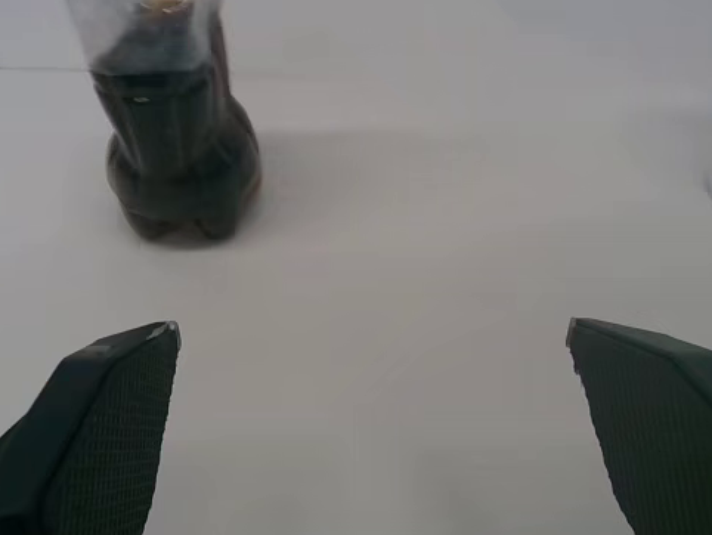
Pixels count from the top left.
Does the camera see the point at (x=118, y=439) from a shorter distance than the point at (x=160, y=36)?
[1] No
[2] Yes
Answer:
2
Estimate the distance from the camera to the point at (x=46, y=414).
[1] 1.2 inches
[2] 2.5 inches
Answer:
2
please estimate depth for the bottle located at (x=166, y=111)
[1] 6.8 inches
[2] 12.4 inches
[3] 3.8 inches
[4] 22.4 inches
Answer:
1
checking depth order, the point at (x=641, y=531) or the point at (x=179, y=254) nearer the camera?
[1] the point at (x=641, y=531)
[2] the point at (x=179, y=254)
Answer:
1
Order the point at (x=251, y=253) and the point at (x=619, y=448) by distance to the camera: which is closest?
[1] the point at (x=251, y=253)
[2] the point at (x=619, y=448)
Answer:
2
The bottle located at (x=166, y=111) is how far from the point at (x=179, y=254)?
[1] 1.4 inches
[2] 0.9 inches
[3] 2.1 inches
[4] 3.1 inches
Answer:
3
